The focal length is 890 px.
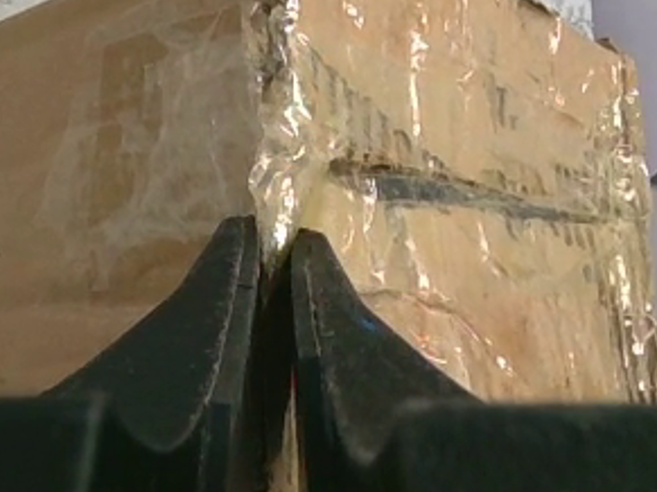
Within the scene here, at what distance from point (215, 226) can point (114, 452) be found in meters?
0.104

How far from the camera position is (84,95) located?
0.171 metres

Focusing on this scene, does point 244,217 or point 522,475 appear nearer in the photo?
point 522,475

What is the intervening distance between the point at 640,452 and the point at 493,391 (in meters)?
0.159

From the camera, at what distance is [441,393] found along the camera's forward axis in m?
0.084

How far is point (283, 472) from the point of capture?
133mm

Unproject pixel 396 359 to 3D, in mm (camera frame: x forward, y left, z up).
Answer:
(92, -7, -11)

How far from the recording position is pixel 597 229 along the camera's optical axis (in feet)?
0.756

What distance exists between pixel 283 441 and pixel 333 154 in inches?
1.93

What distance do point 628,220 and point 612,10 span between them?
0.673 m

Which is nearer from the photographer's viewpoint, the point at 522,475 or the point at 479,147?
the point at 522,475

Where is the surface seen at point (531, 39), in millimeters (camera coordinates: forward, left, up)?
(212, -49, 50)

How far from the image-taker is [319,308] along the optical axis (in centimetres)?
10.7

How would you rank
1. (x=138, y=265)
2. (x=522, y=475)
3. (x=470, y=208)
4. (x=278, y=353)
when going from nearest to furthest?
(x=522, y=475) < (x=278, y=353) < (x=138, y=265) < (x=470, y=208)

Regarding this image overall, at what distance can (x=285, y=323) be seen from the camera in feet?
0.440

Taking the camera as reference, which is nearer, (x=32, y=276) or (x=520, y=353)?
(x=32, y=276)

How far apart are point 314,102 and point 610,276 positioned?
0.387 feet

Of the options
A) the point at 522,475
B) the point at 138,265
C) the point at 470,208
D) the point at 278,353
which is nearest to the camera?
the point at 522,475

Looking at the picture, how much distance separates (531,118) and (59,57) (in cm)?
10.8

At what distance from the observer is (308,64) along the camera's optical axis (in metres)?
0.150

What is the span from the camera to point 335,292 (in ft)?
0.369

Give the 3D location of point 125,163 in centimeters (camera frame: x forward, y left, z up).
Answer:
(15.9, 3.7, 1.5)

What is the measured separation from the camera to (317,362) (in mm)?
90
